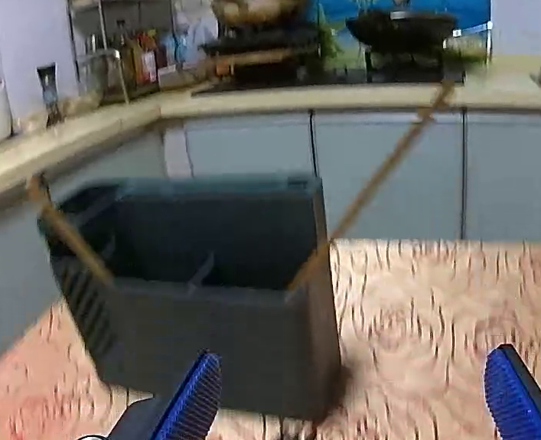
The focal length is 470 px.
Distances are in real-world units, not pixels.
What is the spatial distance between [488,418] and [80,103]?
1.398 meters

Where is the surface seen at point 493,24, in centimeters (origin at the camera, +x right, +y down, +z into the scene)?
(71.3, -66.4, 133.9)

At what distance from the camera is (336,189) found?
1.183 metres

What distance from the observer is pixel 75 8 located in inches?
53.59

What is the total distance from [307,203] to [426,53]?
3.707ft

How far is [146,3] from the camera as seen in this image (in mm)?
1581

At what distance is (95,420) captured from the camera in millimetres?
350

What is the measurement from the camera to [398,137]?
1.069 meters

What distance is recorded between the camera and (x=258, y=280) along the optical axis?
1.077ft

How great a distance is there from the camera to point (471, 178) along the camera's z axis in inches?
40.84

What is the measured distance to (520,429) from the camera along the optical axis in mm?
81

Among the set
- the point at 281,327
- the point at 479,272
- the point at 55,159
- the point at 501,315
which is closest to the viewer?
the point at 281,327

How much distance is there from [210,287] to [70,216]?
0.114 meters

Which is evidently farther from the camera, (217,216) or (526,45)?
(526,45)

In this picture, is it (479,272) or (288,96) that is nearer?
(479,272)

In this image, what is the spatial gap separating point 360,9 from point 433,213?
2.667 feet

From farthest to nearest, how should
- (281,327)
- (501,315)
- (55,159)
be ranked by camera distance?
1. (55,159)
2. (501,315)
3. (281,327)

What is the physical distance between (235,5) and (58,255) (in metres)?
1.112

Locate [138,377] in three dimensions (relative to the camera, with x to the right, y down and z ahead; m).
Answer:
(-0.112, 0.127, 0.364)

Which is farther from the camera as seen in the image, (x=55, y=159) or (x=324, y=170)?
(x=324, y=170)

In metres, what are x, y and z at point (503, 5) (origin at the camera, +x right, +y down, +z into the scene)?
(0.736, -0.722, 1.299)

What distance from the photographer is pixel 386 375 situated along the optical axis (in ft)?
1.162

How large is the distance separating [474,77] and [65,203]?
111.9cm
